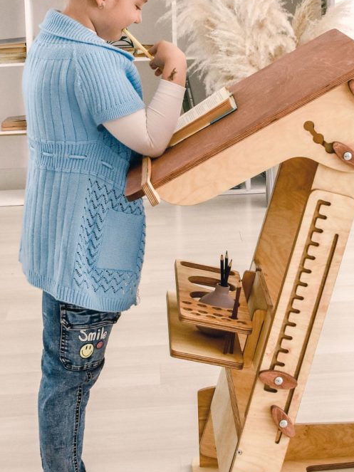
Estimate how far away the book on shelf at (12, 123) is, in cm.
555.9
